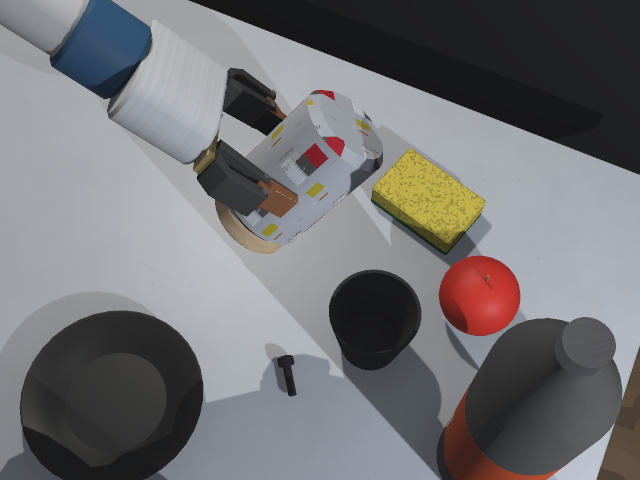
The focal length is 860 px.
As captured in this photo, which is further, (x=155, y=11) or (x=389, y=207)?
(x=155, y=11)

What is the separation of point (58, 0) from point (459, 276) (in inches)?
16.30

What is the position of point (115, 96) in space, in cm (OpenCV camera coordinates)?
(-13.3, -9.3, 55.8)

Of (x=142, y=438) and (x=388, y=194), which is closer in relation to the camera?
(x=142, y=438)

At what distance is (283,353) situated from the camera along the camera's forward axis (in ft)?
2.62

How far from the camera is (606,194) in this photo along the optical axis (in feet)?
2.87

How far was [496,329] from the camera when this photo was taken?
30.29 inches

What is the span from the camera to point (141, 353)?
791mm

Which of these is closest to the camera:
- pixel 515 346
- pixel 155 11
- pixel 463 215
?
pixel 515 346

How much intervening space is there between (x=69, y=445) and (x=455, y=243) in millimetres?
405

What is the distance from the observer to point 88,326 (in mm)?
788

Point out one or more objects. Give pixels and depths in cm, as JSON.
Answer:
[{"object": "sponge", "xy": [427, 201], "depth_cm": 83.6}, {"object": "bolt", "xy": [288, 373], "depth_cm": 77.8}]

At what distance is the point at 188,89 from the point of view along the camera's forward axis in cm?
56.1

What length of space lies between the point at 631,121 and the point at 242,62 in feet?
1.59

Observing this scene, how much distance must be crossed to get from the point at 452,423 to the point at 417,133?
344 millimetres

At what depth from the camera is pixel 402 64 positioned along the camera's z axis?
3.808 ft

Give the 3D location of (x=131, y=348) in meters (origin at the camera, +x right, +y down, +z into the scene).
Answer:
(-0.174, 0.100, 0.792)

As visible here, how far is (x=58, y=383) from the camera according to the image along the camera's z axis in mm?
775
